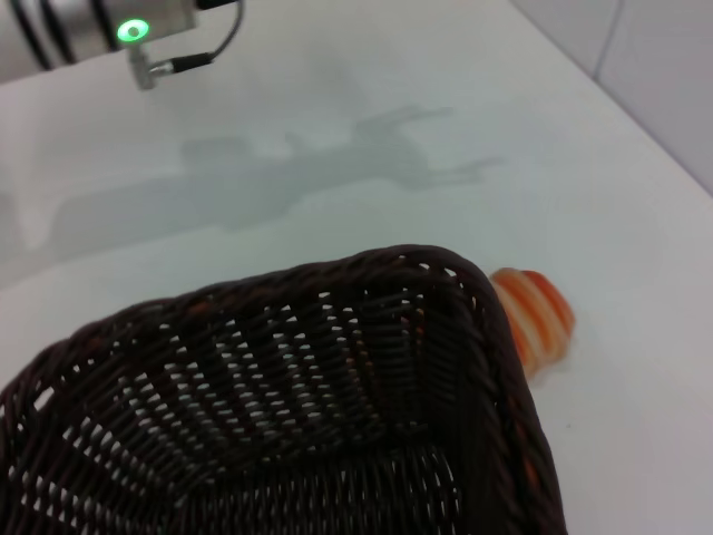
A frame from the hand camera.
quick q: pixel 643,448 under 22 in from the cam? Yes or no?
Yes
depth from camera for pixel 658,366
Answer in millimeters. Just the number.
391
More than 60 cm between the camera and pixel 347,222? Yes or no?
No
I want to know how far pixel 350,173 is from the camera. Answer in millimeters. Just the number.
491
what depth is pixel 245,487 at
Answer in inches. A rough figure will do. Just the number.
13
